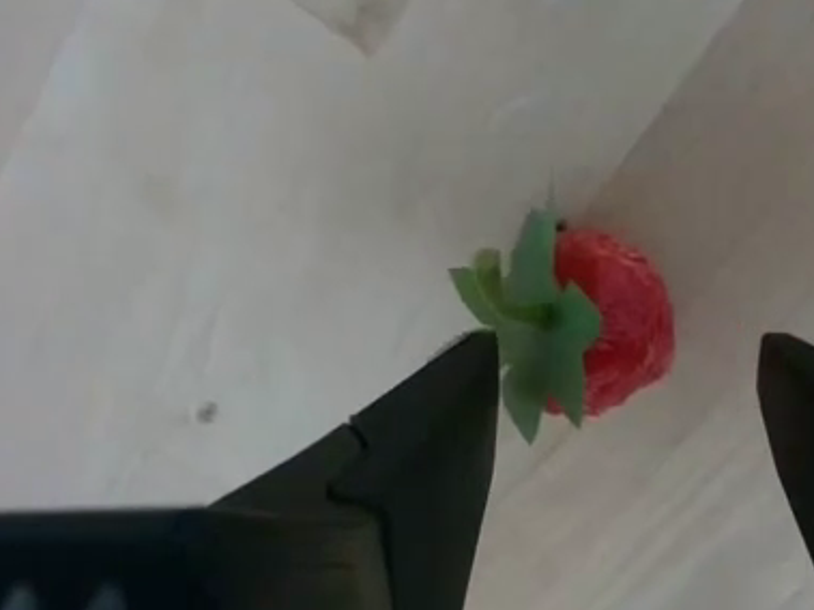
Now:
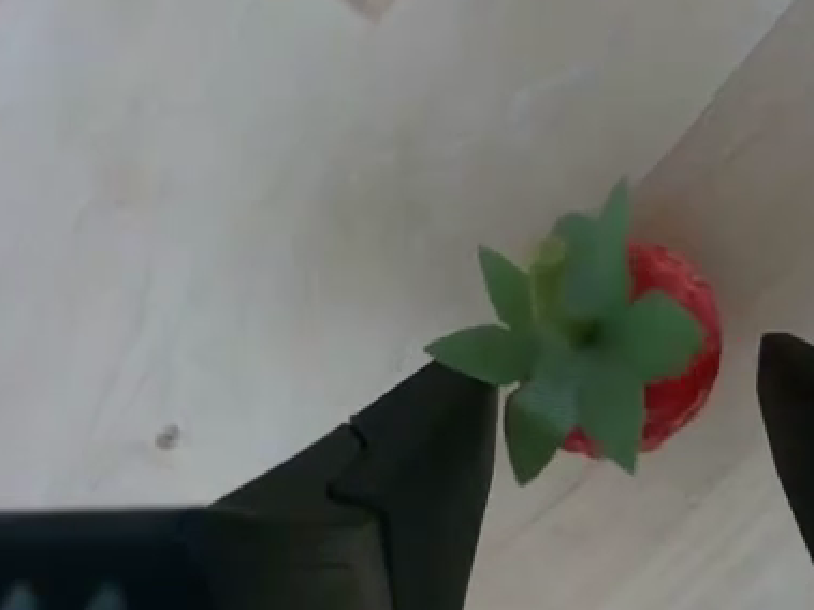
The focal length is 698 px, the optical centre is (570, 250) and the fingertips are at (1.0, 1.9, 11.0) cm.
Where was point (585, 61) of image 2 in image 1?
[552, 79]
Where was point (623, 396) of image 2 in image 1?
[573, 365]
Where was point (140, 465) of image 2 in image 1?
[183, 436]
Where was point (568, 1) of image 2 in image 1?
[535, 31]
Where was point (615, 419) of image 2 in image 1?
[571, 387]
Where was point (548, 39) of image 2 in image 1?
[520, 63]
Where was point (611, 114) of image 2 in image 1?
[576, 122]
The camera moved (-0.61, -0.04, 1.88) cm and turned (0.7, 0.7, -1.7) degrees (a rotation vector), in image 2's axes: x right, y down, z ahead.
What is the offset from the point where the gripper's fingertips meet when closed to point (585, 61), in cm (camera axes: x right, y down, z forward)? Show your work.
Same point in image 1: (552, 79)
Lens distortion: small
Corrected for the turn = (552, 79) rotated by (-0.7, -0.7, 1.7) degrees = (548, 87)
Disparity in x = 548 - 585 = -37 px
Pixels from centre = 548 - 570 = -22 px
Depth = (focal length * move right - pixels from centre * move ahead) / disparity = (698 * (-0.61) - (-22) * 1.88) / (-37) = (-425.78 - (-41.36)) / (-37) = -384.42 / (-37) = 10.4 cm
Right of the camera = (x - centre x) * depth / focal length = (585 - 570) * 10.4 / 698 = 0.2 cm
Down from the camera = (y - centre y) * depth / focal length = (61 - 250) * 10.4 / 698 = -2.8 cm
From the fingertips = (right, down, depth) - fingertips = (0.2, -2.8, 10.4) - (1.0, 1.9, 11.0) = (-0.8, -4.7, -0.6) cm
Between the fingers? no
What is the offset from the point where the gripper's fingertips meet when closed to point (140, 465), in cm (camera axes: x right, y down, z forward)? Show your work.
Same point in image 1: (183, 436)
Lens distortion: small
Corrected for the turn = (183, 436) rotated by (-0.7, -0.7, 1.7) degrees = (165, 435)
Disparity in y = 435 - 465 = -30 px
Pixels from centre = 435 - 250 = 185 px
Depth = (focal length * move down - pixels from centre * move ahead) / disparity = (698 * (-0.04) - 185 * 1.88) / (-30) = (-27.92 - 347.8) / (-30) = -375.72 / (-30) = 12.5 cm
Right of the camera = (x - centre x) * depth / focal length = (140 - 570) * 12.5 / 698 = -7.7 cm
Down from the camera = (y - centre y) * depth / focal length = (465 - 250) * 12.5 / 698 = 3.9 cm
From the fingertips = (right, down, depth) - fingertips = (-7.7, 3.9, 12.5) - (1.0, 1.9, 11.0) = (-8.7, 2.0, 1.5) cm
Between the fingers? no
